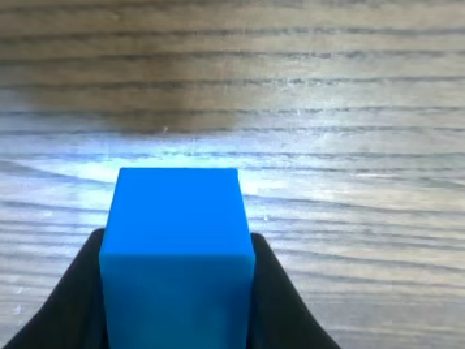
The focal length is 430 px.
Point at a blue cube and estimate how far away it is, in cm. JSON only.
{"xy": [176, 253], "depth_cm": 7.6}
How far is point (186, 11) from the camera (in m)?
0.113
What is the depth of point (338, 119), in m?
0.127
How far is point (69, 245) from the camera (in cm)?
14.4
